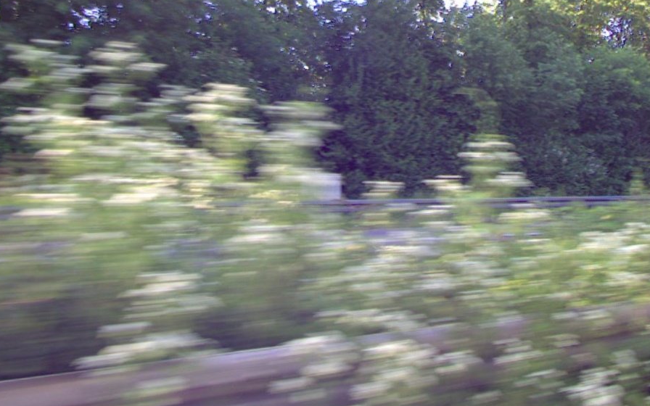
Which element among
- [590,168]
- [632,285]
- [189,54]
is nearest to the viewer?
[632,285]

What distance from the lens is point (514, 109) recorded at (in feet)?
88.3

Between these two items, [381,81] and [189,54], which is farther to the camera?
[381,81]

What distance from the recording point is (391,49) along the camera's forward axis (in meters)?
24.4

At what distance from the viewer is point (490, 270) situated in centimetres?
321

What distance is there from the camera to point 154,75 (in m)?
18.5

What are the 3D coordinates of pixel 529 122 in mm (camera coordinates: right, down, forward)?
(7905, -3009, 27408)

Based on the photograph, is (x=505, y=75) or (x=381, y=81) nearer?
(x=381, y=81)

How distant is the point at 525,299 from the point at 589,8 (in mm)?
44208

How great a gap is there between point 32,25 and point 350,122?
9.71 metres

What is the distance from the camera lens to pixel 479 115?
82.0 ft

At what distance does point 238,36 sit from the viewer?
22.3 metres

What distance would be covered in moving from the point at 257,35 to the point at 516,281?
21141 mm

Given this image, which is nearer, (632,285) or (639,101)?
(632,285)

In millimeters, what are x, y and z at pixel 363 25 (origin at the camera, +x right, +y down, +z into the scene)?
(1264, -5556, 22837)

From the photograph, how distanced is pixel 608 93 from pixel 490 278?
2810cm

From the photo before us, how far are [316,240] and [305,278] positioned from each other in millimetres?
415

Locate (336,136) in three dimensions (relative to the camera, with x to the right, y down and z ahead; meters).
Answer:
(0.40, -2.08, 22.95)

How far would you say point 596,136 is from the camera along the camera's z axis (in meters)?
28.3

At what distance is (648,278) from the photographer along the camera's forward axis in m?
3.89

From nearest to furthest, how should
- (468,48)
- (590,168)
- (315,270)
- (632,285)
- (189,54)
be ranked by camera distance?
(315,270) → (632,285) → (189,54) → (468,48) → (590,168)

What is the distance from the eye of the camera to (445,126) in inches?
964

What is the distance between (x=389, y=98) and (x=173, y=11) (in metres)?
7.95
